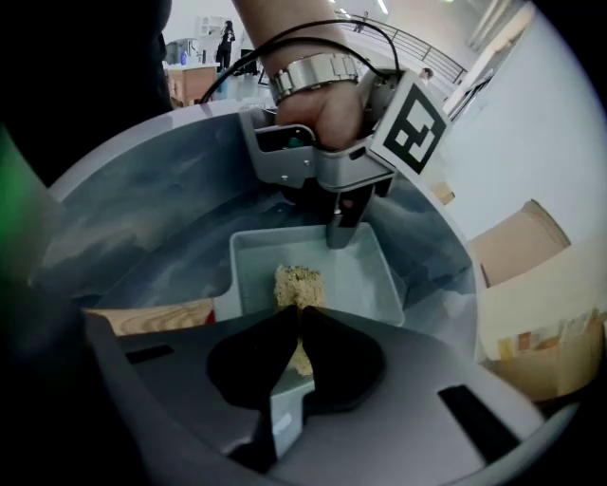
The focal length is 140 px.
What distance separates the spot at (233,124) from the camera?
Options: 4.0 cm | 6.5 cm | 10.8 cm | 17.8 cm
10.8 cm
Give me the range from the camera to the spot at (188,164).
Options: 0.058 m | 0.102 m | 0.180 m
0.102 m
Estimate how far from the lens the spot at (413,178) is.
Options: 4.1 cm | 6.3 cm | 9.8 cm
9.8 cm
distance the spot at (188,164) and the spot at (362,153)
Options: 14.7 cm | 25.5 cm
14.7 cm
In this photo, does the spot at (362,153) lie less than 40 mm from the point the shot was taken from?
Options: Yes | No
No
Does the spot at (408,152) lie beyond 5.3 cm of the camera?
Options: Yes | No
Yes
